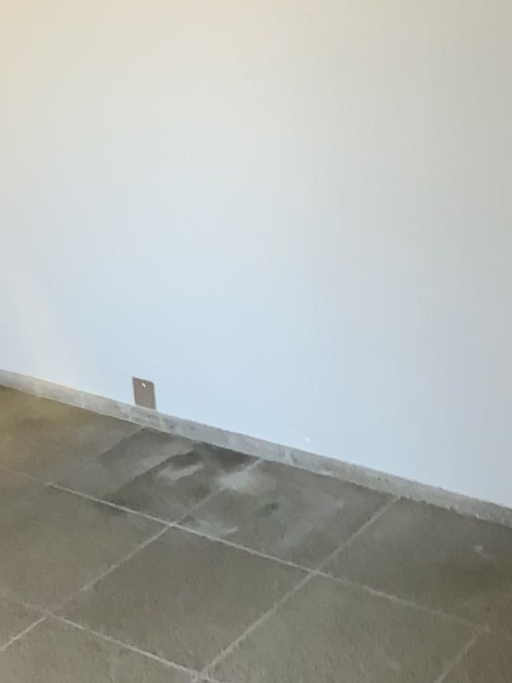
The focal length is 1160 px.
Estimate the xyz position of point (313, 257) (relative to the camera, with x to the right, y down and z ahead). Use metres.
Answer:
(0.23, -0.32, 4.53)

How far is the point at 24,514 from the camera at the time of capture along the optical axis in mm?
4747

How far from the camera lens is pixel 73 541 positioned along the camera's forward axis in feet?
14.9

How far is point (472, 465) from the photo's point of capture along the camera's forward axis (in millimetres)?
4421

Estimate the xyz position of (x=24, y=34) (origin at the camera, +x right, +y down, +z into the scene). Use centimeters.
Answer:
(-96, -128, 507)

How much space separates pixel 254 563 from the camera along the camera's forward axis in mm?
4284

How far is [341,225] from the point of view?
4400mm

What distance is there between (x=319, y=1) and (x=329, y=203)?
0.71 m

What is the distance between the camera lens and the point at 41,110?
5.16 metres

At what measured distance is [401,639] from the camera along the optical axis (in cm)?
378

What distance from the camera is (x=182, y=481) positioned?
489 cm

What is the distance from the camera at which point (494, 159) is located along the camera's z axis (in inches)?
154

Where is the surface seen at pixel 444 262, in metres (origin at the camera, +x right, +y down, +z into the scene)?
(0.68, -0.28, 4.18)
